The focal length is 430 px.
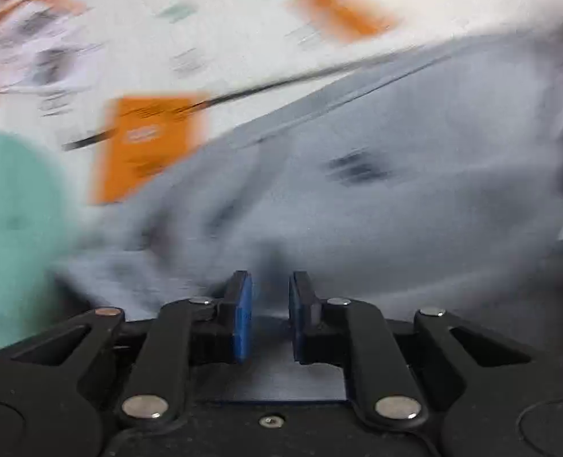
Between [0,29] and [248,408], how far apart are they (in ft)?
1.306

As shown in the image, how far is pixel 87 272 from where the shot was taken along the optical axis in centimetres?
16.2

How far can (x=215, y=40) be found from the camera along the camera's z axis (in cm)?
30.5

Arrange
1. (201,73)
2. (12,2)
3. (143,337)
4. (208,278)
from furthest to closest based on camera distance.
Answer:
(12,2)
(201,73)
(208,278)
(143,337)

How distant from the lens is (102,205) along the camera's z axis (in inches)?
8.61

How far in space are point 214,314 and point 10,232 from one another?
16.5 cm

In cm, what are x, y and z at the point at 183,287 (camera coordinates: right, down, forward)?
(-3.9, 2.4, 16.6)

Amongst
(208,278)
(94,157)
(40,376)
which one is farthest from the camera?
(94,157)

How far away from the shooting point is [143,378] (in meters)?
0.069

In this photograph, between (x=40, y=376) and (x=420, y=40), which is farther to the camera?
(x=420, y=40)

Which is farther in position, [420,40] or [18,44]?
[420,40]

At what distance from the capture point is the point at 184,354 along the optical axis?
0.078 meters

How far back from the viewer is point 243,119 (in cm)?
26.2

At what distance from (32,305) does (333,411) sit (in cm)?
17.8

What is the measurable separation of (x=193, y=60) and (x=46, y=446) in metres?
0.288

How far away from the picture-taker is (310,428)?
0.197 feet

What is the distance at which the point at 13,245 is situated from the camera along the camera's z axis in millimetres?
198

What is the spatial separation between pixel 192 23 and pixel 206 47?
1.50 inches

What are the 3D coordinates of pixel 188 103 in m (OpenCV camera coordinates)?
(-0.061, -0.081, 0.265)

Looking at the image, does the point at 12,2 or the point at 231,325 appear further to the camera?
the point at 12,2

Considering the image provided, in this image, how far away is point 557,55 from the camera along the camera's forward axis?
344mm

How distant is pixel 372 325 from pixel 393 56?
0.924 feet

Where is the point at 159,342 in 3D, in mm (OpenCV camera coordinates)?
(-25, 24, 82)
